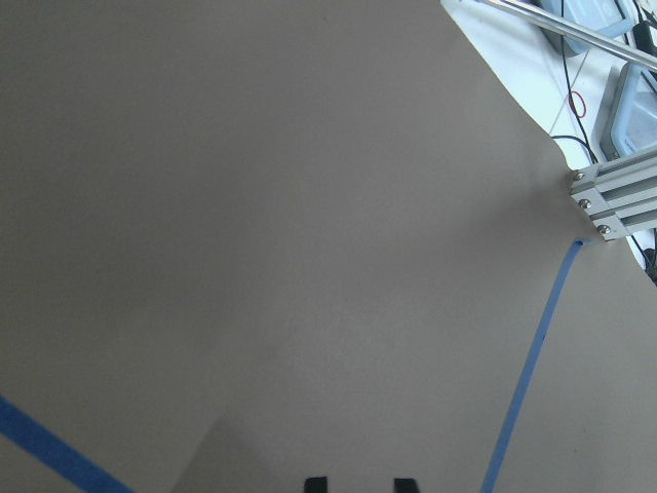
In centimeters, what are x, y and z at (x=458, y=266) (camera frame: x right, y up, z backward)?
(9.2, -1.2, -34.0)

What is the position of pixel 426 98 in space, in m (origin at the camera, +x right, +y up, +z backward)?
(0.074, 0.114, -0.361)

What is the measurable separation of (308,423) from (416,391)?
0.078m

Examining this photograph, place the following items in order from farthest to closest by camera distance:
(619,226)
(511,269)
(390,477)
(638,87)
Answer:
1. (638,87)
2. (619,226)
3. (511,269)
4. (390,477)

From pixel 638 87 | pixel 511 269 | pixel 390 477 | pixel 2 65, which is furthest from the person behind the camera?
pixel 638 87

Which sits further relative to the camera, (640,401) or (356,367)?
(640,401)

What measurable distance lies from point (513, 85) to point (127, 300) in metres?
0.566

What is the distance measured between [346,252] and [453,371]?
0.109 meters

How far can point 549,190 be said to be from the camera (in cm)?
41.8

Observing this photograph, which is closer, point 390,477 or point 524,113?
point 390,477

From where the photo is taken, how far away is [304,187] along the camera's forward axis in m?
0.286

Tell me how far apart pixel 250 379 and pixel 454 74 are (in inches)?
11.37

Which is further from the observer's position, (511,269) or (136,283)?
(511,269)

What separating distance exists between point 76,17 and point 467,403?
316mm

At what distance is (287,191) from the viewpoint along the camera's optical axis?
27.9 cm

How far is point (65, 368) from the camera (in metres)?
0.201

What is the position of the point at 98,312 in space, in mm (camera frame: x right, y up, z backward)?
(-103, -28, -212)

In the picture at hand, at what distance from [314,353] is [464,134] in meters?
0.219

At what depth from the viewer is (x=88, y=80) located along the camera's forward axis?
232 millimetres

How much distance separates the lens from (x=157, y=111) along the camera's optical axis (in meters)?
0.248

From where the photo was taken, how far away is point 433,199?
1.120ft

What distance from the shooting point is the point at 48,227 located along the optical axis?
20.9 cm

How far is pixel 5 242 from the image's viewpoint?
20.0cm
